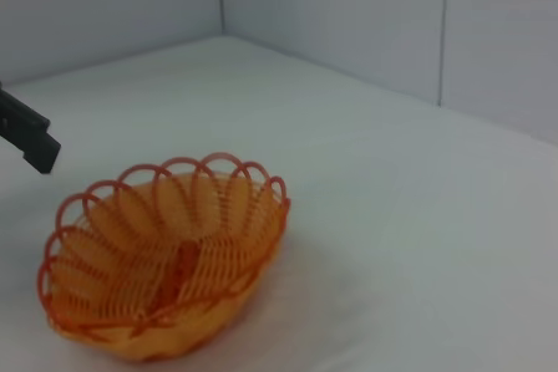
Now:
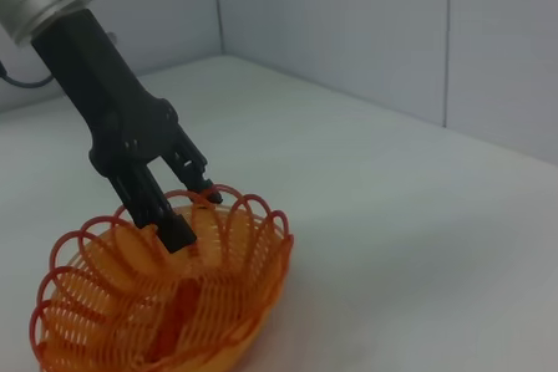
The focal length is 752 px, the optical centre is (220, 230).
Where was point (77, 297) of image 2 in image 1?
[82, 255]
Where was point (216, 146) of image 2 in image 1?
[215, 120]
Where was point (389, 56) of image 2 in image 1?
[386, 35]
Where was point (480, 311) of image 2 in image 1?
[468, 273]
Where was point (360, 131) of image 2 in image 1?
[357, 107]
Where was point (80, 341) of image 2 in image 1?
[84, 296]
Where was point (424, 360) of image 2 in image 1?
[413, 316]
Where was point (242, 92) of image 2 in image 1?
[241, 70]
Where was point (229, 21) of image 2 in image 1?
[230, 1]
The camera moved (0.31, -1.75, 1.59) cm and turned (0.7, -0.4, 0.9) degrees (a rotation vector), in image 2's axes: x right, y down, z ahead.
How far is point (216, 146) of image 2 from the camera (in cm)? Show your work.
Same point in image 1: (215, 120)
Lens distortion: small
Without the rotation = (215, 120) rotated by (-0.7, 0.4, -0.9) degrees = (219, 129)
Disparity in y = 129 - 146 = -17 px
Pixels from centre = 129 - 230 = -101 px
Depth = (focal length * move down - pixels from centre * move ahead) / disparity = (752 * (-1.75) - (-101) * 1.59) / (-17) = (-1316 - (-160.59)) / (-17) = -1155.41 / (-17) = 68.0 cm
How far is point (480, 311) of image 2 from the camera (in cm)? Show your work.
Same point in image 1: (468, 273)
Lens distortion: small
Without the rotation = (468, 273) rotated by (-0.7, 0.4, -0.9) degrees = (475, 278)
Disparity in y = 278 - 311 = -33 px
Pixels from centre = 278 - 230 = 48 px
Depth = (focal length * move down - pixels from centre * move ahead) / disparity = (752 * (-1.75) - 48 * 1.59) / (-33) = (-1316 - 76.32) / (-33) = -1392.32 / (-33) = 42.2 cm
